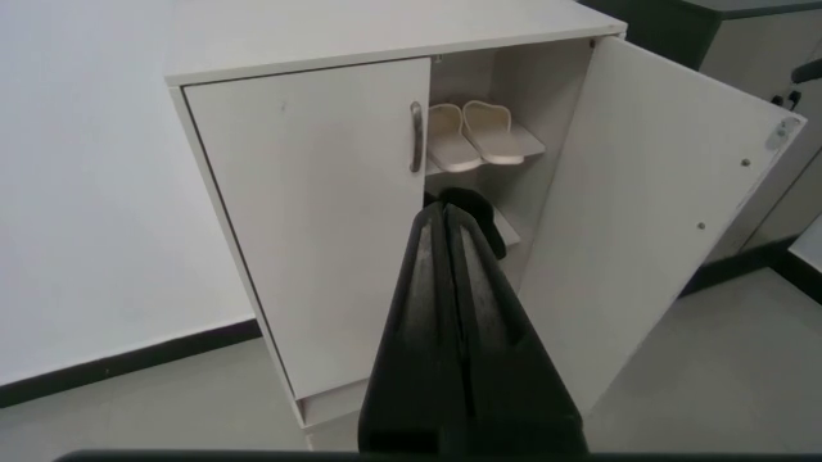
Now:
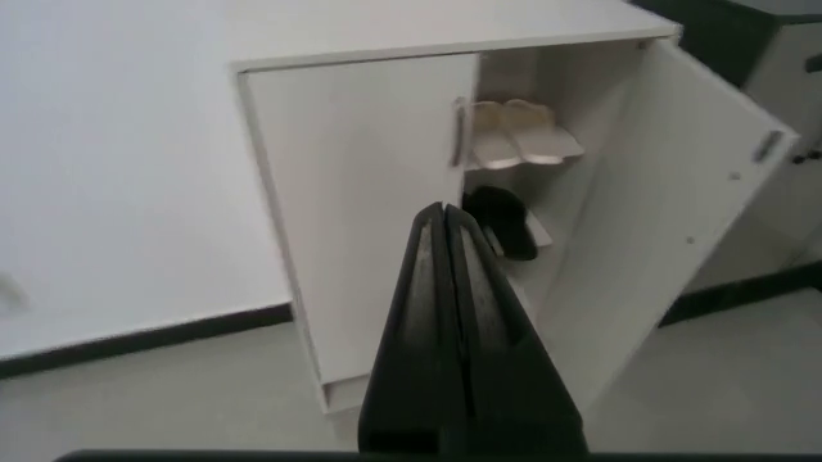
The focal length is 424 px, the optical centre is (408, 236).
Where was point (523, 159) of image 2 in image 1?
[485, 161]
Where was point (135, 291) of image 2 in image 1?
[89, 319]
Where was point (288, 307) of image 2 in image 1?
[254, 323]
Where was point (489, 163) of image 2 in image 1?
[451, 166]
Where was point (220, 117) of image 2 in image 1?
[169, 131]
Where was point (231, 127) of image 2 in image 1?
[182, 141]
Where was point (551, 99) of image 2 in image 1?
[510, 99]
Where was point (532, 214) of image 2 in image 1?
[499, 214]
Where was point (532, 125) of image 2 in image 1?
[492, 125]
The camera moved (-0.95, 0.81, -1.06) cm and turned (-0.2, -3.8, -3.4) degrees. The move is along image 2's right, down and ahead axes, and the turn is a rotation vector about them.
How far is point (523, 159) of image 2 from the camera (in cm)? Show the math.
Match in image 1: (485, 161)
Lens distortion: small
Without the rotation = (485, 161) rotated by (0.2, 3.8, 3.4) degrees = (519, 164)
Disparity in y = 164 - 159 = 5 px, too small to triangulate
Depth ~ 59.8 cm
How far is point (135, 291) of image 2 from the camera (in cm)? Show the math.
Match in image 1: (89, 319)
Lens distortion: small
Without the rotation = (89, 319) rotated by (0.2, 3.8, 3.4) degrees = (127, 296)
Disparity in x = 127 - 135 = -8 px, too small to triangulate
Depth ~ 83.0 cm
